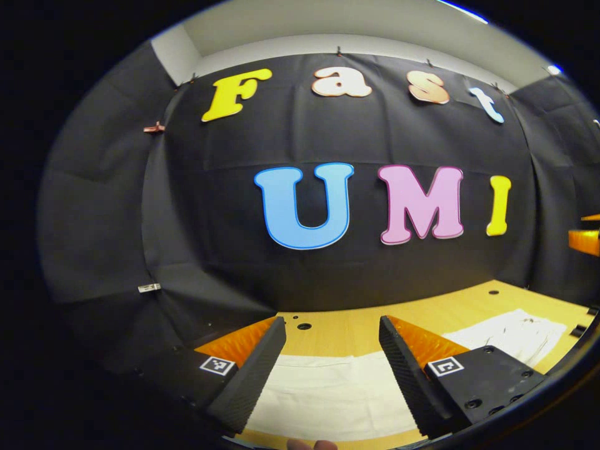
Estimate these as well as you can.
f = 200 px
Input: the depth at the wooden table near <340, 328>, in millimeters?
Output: about 633 mm
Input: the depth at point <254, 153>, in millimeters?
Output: about 672 mm
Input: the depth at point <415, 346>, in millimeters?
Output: about 83 mm
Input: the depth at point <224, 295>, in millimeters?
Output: about 755 mm
